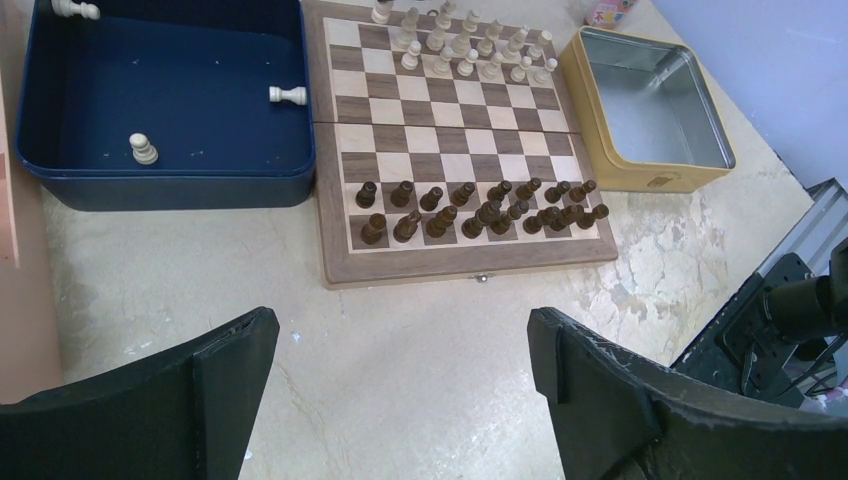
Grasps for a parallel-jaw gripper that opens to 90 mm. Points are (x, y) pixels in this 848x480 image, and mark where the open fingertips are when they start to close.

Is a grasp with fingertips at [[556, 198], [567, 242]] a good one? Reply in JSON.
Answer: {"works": true}

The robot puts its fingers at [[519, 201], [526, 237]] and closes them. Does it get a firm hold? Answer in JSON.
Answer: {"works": false, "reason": "misses"}

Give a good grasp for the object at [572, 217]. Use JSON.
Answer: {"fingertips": [[549, 240], [554, 200]]}

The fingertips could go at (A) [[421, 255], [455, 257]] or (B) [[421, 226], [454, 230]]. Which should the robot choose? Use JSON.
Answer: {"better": "B", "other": "misses"}

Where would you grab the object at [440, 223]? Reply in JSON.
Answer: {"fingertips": [[436, 207], [437, 242]]}

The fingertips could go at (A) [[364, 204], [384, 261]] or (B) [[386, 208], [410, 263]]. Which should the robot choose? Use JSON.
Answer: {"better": "A", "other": "slips"}

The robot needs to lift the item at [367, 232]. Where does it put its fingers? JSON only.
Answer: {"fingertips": [[366, 212], [380, 252]]}

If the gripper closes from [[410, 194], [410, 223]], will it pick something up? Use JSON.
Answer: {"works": false, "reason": "finger_hits_object"}

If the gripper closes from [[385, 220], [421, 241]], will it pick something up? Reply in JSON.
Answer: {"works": true}

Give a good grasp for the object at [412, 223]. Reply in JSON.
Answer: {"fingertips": [[403, 252], [404, 208]]}

